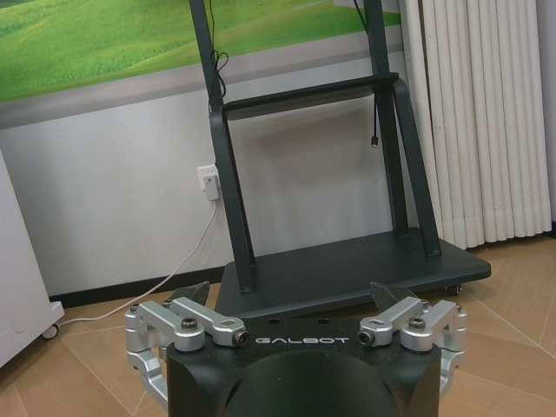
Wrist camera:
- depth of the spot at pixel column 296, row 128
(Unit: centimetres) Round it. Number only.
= 119
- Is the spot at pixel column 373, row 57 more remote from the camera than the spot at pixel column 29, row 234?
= nope
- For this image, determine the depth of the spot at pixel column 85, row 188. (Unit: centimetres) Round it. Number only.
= 122
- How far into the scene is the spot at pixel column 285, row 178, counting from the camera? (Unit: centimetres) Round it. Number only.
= 122
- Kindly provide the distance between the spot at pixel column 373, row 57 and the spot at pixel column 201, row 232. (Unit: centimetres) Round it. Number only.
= 82
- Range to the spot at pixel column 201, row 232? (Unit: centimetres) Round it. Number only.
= 125
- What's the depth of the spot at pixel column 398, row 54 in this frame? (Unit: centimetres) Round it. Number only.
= 115
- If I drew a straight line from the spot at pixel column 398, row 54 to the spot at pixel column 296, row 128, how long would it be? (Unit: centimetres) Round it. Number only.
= 42
